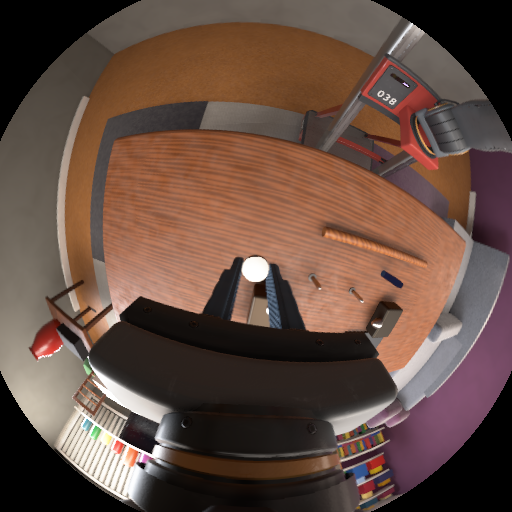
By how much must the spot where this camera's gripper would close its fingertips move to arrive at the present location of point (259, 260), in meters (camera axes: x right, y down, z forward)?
(0.005, -0.011, -0.011)

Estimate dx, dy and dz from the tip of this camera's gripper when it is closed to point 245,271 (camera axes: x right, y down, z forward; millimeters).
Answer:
(-11, 2, -7)

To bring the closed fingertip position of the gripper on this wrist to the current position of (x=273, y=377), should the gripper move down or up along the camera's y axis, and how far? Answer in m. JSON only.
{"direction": "down", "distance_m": 0.026}

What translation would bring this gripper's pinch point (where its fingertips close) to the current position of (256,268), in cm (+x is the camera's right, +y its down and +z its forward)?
(0.2, -0.1, -0.8)

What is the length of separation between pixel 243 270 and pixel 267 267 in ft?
0.09

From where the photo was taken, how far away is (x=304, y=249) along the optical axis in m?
0.40

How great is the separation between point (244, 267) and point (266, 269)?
26mm

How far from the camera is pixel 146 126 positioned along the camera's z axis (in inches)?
36.32

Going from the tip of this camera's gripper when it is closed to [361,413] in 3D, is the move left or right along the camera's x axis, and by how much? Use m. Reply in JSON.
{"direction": "right", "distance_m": 0.040}

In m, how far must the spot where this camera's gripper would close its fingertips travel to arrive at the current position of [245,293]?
0.24

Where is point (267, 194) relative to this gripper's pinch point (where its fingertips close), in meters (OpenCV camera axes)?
(0.027, -0.156, 0.158)

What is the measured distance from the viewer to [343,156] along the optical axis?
86.2cm

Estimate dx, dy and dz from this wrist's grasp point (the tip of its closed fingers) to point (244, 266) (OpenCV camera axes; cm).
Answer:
(-1.3, -0.4, -0.9)

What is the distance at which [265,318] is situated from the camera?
0.38 meters

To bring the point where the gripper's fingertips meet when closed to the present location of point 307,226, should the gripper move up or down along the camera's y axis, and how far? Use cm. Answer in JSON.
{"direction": "up", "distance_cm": 8.6}

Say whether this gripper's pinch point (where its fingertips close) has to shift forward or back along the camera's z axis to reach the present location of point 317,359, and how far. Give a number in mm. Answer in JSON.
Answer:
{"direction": "back", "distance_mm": 149}

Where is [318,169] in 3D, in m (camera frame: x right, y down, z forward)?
(0.147, -0.204, 0.344)

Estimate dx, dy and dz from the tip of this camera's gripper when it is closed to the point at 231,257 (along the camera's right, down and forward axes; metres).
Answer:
(-0.059, -0.013, 0.202)

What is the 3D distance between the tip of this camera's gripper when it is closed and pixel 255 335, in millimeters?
140

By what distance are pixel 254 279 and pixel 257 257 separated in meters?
0.03
